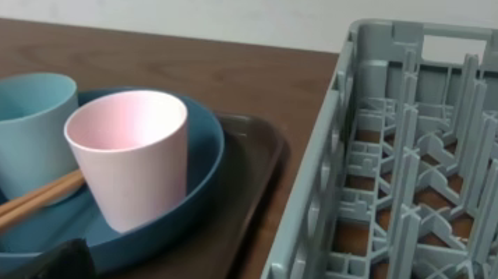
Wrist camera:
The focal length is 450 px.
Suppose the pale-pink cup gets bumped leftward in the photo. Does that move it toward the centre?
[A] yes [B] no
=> [B] no
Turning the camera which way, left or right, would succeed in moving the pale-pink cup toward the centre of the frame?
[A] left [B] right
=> [A] left
